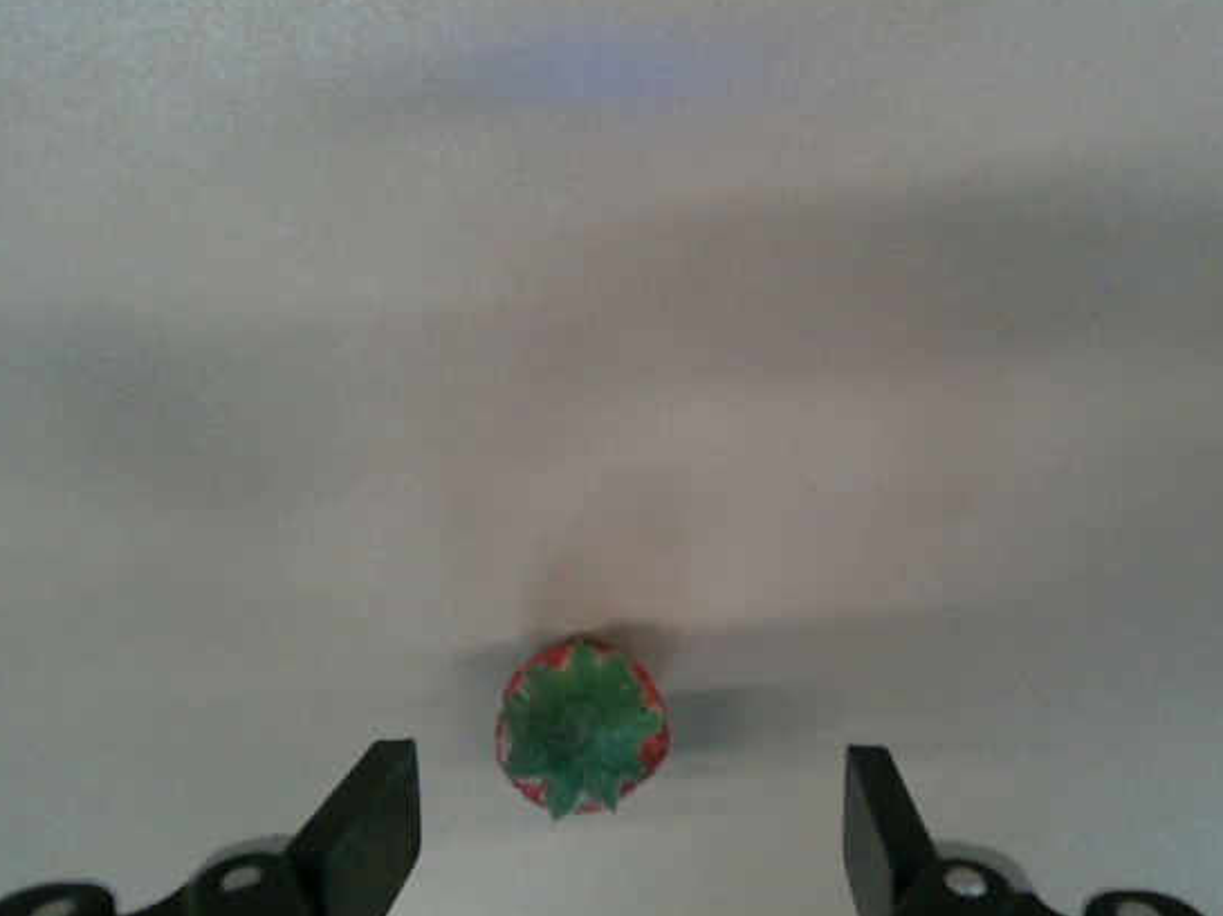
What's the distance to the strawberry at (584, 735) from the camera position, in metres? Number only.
0.163

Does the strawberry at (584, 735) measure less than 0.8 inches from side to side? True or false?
false

